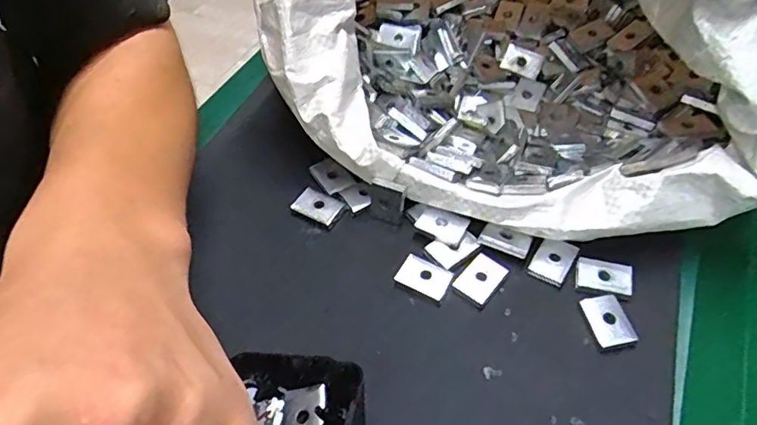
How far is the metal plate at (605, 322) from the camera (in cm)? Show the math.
Edges: (595, 297), (620, 346)
True size ≈ 2.9 cm
Size in pixels = sqrt((620 - 595)^2 + (346 - 297)^2) = 55 px
Focal length ≈ 560 px
Depth = focal length * true size / size in pixels = 560 * 2.9 / 55 = 29.5 cm
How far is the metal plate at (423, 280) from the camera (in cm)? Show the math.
Edges: (400, 266), (447, 289)
True size ≈ 2.8 cm
Size in pixels = sqrt((447 - 400)^2 + (289 - 266)^2) = 52 px
Depth = focal length * true size / size in pixels = 560 * 2.8 / 52 = 30.2 cm
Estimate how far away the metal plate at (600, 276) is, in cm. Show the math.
Edges: (576, 272), (632, 281)
True size ≈ 3.1 cm
Size in pixels = sqrt((632 - 576)^2 + (281 - 272)^2) = 57 px
Depth = focal length * true size / size in pixels = 560 * 3.1 / 57 = 30.5 cm
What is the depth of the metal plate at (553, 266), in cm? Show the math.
Edges: (563, 241), (543, 281)
True size ≈ 2.5 cm
Size in pixels = sqrt((563 - 543)^2 + (281 - 241)^2) = 45 px
Depth = focal length * true size / size in pixels = 560 * 2.5 / 45 = 31.1 cm
